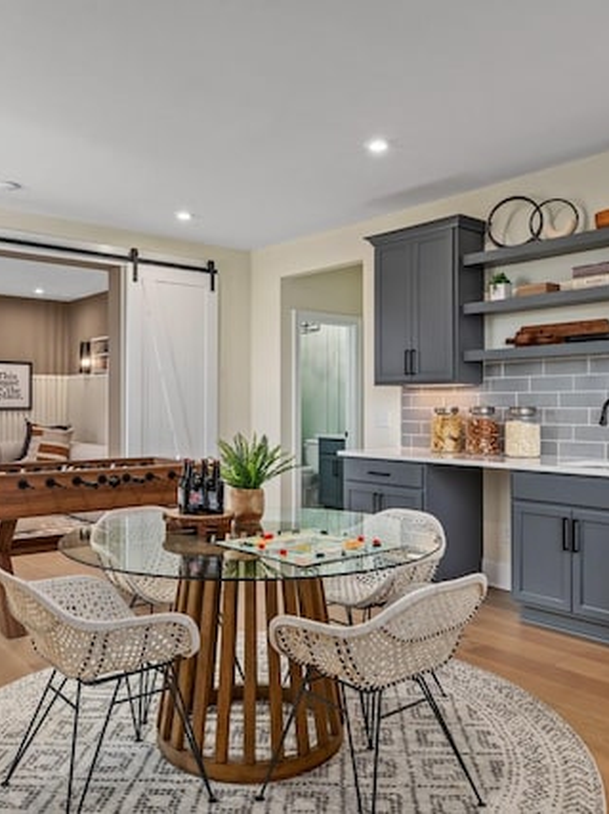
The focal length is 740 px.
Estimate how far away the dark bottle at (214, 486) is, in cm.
292.2
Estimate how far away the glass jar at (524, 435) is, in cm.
446.9
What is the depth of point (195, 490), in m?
2.902
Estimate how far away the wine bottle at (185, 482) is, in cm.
291.0
